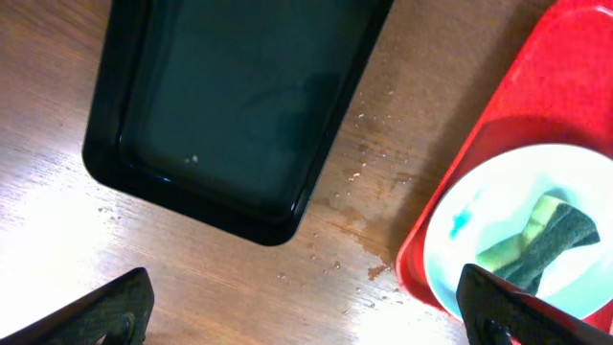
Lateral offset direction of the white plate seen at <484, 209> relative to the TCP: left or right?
Right
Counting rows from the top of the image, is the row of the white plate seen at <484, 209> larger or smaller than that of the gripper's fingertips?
Smaller
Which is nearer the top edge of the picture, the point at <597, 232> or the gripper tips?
The point at <597, 232>
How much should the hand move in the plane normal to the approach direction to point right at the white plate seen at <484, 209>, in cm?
Right: 16.5 cm, down: 8.4 cm
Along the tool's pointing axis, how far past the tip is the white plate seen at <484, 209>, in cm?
17.3 cm
